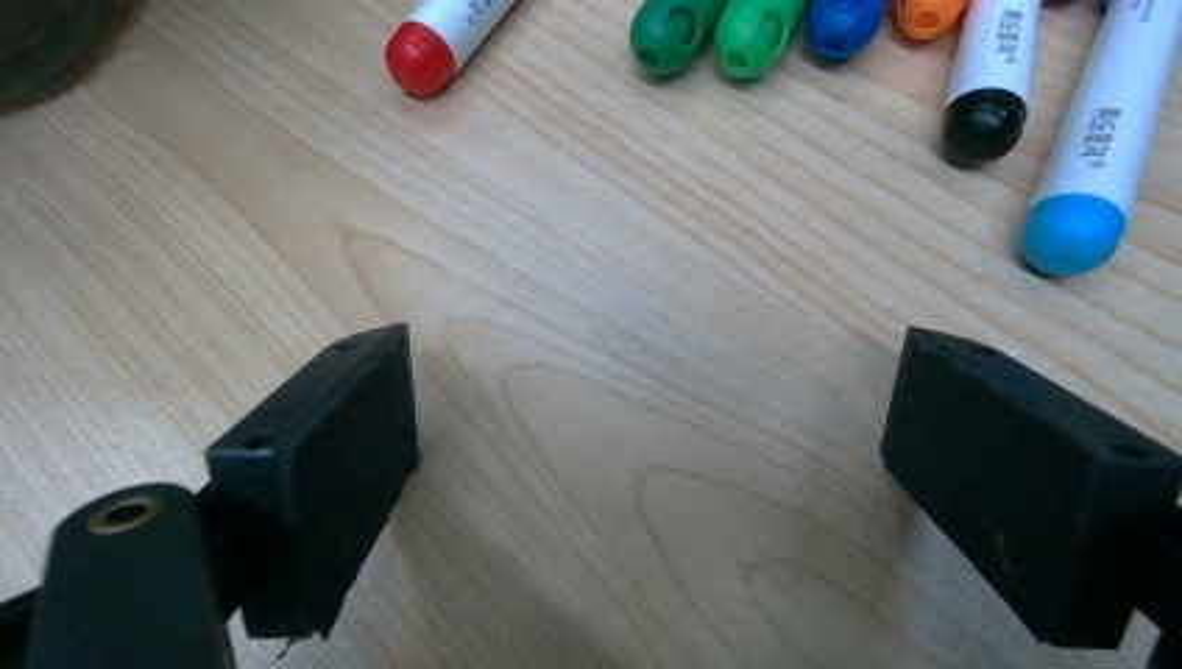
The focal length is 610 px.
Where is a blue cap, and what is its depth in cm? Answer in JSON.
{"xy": [1071, 232], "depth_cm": 10.8}
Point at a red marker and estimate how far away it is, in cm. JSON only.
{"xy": [433, 45], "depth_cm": 13.2}
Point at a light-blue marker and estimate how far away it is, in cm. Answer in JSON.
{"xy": [1085, 196], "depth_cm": 10.8}
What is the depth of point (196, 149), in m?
0.135
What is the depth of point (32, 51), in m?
0.149
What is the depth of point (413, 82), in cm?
13.5
